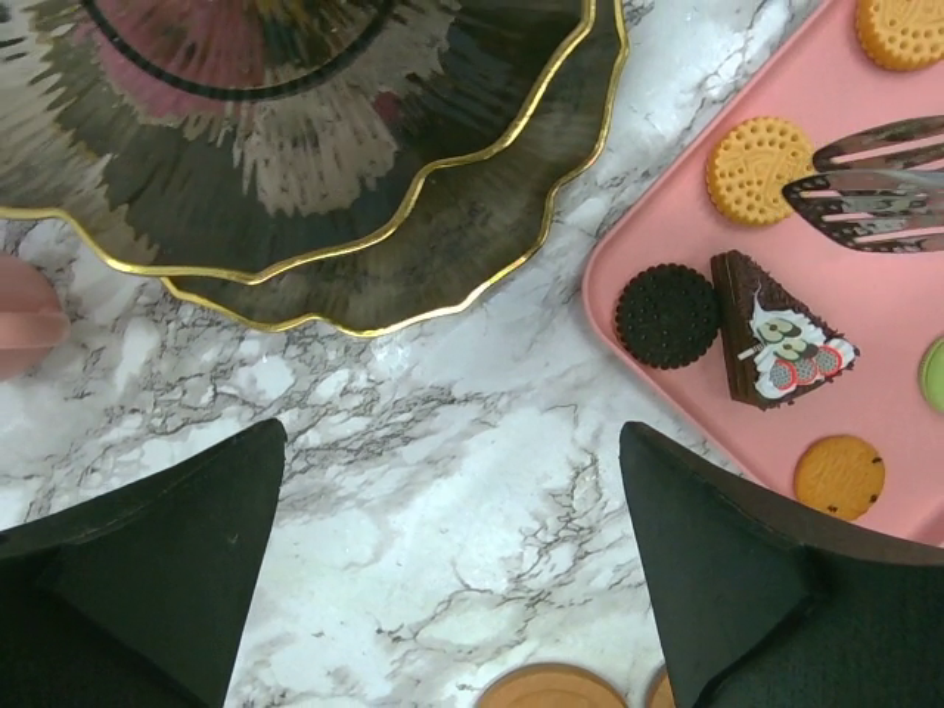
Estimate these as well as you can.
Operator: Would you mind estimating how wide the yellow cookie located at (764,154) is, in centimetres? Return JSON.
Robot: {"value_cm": 3.6}
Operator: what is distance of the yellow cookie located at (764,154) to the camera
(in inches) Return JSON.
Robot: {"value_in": 10.2}
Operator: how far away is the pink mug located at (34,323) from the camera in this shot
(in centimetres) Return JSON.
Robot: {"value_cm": 22.2}
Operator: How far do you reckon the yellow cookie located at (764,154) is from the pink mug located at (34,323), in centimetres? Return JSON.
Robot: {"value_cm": 31.5}
